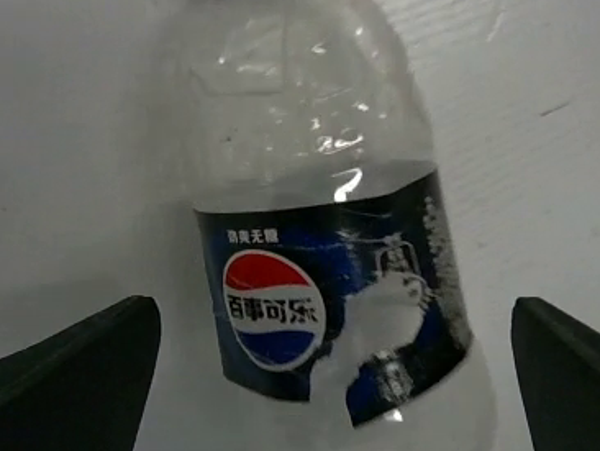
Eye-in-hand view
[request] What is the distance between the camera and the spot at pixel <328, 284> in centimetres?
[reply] 12.6 centimetres
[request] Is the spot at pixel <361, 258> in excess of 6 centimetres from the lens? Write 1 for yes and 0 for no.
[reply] 1
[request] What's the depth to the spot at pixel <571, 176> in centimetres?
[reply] 19.4 centimetres
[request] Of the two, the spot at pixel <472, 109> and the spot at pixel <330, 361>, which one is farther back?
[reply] The spot at pixel <472, 109>
